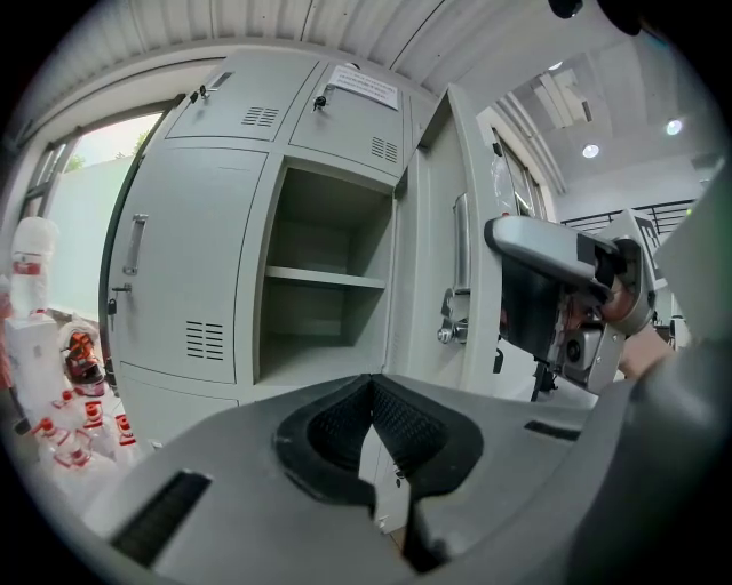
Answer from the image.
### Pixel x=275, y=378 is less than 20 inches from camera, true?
Yes

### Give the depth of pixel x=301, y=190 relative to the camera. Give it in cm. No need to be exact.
It's 38 centimetres away.

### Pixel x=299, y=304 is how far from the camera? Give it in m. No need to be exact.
0.65 metres from the camera.

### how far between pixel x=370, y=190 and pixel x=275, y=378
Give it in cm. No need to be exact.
Roughly 45 centimetres.

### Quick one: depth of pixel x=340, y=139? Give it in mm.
Around 303 millimetres.

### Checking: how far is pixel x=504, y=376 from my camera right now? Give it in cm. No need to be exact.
About 45 centimetres.

